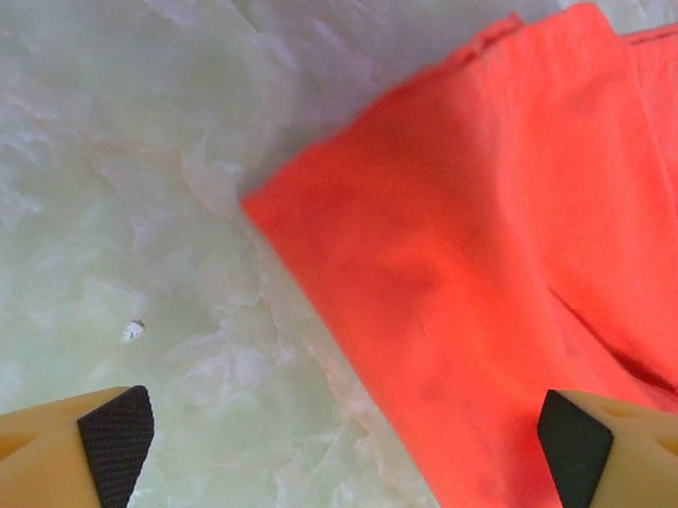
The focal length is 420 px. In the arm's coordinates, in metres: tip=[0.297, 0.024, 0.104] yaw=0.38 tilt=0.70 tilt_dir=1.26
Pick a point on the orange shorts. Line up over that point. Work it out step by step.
Orange shorts: at (446, 314)
Spot straight below the gripper: (242, 325)
Offset right in the image ≈ 0.095 m
Offset up in the image ≈ 0.002 m
Image right, in the arm's axes = (cos(yaw), sin(yaw)) = (cos(0.38), sin(0.38)) = (0.929, 0.371)
Image up, in the arm's axes = (-sin(yaw), cos(yaw)) = (-0.371, 0.929)
Move = offset right * image right + offset up * image up = 0.095 * (0.929, 0.371) + 0.002 * (-0.371, 0.929) = (0.088, 0.037) m
Target = tip + move = (0.297, 0.024) + (0.088, 0.037) = (0.385, 0.061) m
Length of the move = sqrt(0.088^2 + 0.037^2) = 0.095 m
Lined up before the move (within 0.02 m)? 0.095 >= 0.02, so no
